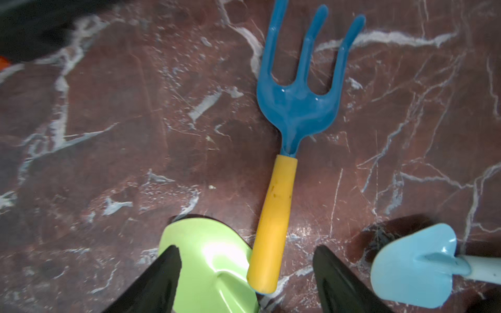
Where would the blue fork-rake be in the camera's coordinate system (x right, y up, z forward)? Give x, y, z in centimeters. (4.6, 3.2, 14.6)
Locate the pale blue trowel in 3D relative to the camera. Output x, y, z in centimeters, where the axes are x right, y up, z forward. (16.3, -9.8, 16.7)
